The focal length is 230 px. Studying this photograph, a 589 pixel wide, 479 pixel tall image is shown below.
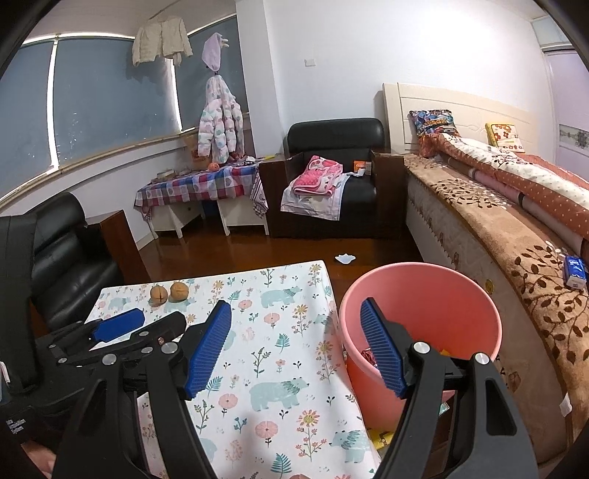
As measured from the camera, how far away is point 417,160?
130.1cm

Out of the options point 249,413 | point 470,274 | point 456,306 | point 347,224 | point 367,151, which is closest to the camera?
point 249,413

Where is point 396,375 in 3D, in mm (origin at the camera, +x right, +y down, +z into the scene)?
(36, 48, 64)

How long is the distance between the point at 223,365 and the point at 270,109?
80.34 inches

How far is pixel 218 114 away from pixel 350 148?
1.104 meters

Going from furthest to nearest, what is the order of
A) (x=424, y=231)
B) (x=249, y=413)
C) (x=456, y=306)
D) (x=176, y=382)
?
(x=424, y=231), (x=456, y=306), (x=249, y=413), (x=176, y=382)

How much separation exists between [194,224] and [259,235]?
2.924 ft

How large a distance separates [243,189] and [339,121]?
3.239 feet

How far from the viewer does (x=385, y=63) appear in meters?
1.433

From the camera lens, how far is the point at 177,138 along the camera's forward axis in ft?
7.281

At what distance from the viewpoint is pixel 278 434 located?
0.166 metres

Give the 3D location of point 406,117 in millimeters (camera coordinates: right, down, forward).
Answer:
(918, -1000, 1506)

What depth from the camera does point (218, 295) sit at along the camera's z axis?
1.257 feet

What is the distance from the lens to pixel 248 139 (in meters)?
2.020

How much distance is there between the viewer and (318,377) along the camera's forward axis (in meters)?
0.225

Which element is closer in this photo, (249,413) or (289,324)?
(249,413)

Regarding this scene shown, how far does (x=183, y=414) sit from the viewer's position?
0.142 ft

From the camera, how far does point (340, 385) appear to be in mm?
204

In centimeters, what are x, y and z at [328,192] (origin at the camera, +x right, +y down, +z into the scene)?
(20.4, -27.8, 132.7)

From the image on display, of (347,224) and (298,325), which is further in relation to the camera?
(347,224)

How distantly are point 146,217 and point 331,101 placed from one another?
2.041 m

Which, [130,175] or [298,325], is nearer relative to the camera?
[298,325]

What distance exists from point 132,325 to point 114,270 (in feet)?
3.592
